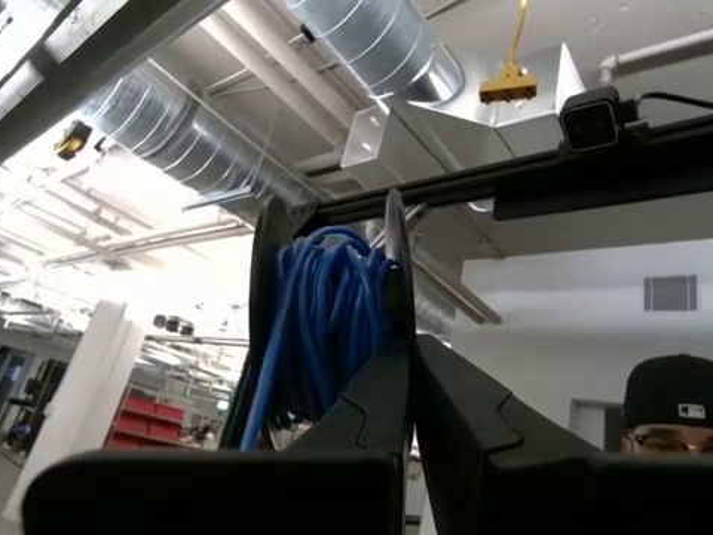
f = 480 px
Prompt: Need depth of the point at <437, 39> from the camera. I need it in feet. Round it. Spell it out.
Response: five feet

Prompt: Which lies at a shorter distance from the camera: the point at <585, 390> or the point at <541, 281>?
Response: the point at <585, 390>

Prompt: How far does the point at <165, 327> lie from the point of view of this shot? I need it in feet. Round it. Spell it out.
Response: seventeen feet

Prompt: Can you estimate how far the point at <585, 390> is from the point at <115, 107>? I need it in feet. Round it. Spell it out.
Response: eleven feet

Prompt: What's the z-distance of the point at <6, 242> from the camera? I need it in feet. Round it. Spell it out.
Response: seventeen feet

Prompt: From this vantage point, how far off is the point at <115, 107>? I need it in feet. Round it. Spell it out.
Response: eight feet

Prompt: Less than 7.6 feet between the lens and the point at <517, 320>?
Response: no

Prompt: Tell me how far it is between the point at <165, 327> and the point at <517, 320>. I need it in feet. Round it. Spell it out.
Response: twelve feet

